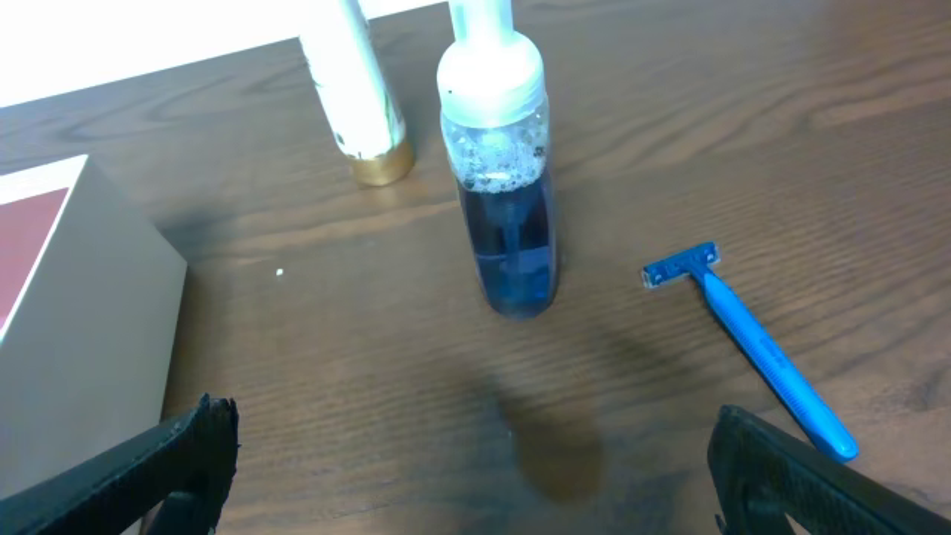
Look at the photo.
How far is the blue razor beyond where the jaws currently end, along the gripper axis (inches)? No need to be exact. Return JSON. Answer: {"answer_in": 4}
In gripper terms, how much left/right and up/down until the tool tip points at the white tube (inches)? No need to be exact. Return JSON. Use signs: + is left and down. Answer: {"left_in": 3, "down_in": -2}
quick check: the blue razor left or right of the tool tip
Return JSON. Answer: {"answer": "right"}
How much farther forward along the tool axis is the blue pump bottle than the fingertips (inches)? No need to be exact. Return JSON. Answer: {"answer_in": 5}
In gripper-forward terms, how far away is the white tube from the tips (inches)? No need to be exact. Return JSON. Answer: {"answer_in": 10}
